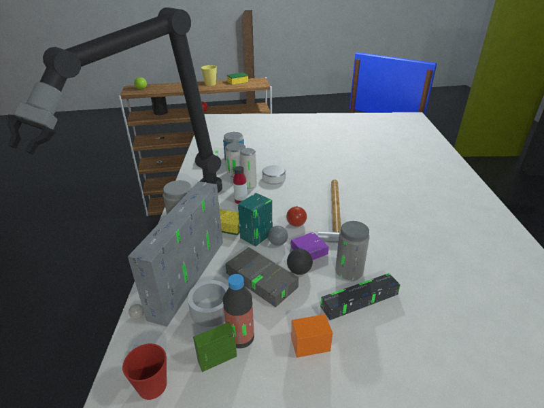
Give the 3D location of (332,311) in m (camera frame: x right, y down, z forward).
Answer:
(0.136, 0.239, 0.861)

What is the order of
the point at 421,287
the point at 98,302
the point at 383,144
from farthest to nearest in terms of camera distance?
the point at 98,302 → the point at 383,144 → the point at 421,287

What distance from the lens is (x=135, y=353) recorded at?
73.1 centimetres

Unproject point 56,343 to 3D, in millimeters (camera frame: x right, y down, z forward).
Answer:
(-874, 565, 1565)

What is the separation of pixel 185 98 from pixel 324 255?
60.3cm

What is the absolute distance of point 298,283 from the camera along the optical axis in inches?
37.49

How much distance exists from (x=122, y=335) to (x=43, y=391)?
83.7 centimetres

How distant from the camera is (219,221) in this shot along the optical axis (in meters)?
1.06

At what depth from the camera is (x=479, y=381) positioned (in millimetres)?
752

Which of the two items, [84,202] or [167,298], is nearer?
[167,298]

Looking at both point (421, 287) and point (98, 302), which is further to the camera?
point (98, 302)

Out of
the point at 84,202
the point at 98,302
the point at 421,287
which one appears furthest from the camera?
the point at 84,202

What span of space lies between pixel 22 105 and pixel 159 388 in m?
0.67

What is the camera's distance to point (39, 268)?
193.0 cm

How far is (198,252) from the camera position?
958mm

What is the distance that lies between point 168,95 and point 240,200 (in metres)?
0.95

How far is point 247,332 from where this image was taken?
2.622 ft

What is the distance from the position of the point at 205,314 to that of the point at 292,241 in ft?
1.10

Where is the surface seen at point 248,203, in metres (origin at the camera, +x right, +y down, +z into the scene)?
(-0.064, -0.001, 1.057)

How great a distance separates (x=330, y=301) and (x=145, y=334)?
1.366 ft

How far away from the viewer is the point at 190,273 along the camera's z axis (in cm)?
93.3

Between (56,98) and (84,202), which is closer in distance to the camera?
(56,98)

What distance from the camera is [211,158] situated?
4.096 ft
